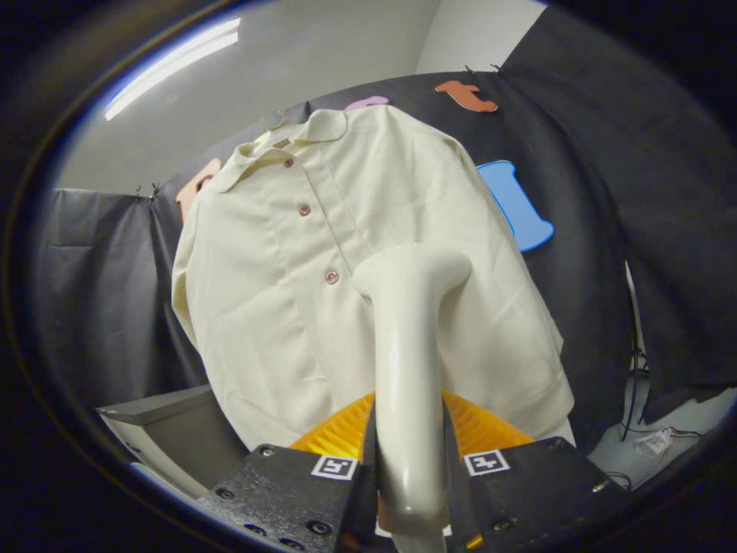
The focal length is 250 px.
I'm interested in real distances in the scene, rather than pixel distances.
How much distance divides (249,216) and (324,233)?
0.12 metres

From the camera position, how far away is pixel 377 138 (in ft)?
1.01

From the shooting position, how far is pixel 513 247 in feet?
0.74

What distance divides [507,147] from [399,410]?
0.83 m

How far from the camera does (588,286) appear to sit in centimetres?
46.7

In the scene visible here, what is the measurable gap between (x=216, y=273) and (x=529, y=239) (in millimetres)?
652

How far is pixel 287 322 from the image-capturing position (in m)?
0.25

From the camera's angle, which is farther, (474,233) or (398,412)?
(474,233)

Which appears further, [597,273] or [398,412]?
[597,273]

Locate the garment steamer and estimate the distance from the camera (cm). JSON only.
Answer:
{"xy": [409, 360], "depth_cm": 12.4}

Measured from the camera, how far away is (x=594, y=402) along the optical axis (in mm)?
417

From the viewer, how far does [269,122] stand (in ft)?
2.55

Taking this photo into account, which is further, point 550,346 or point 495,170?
point 495,170

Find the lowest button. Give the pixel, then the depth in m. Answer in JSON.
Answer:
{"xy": [331, 277], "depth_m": 0.254}

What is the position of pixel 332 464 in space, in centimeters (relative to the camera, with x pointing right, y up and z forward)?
(-1.7, -7.2, 6.2)

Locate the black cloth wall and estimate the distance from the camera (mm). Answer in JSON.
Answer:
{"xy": [606, 253], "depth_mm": 456}

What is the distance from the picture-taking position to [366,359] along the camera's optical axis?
0.734ft

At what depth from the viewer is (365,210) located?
10.72 inches

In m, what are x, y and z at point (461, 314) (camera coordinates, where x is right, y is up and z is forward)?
(0.085, -0.040, 0.218)

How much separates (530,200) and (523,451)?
0.69m

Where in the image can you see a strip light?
(171,66)
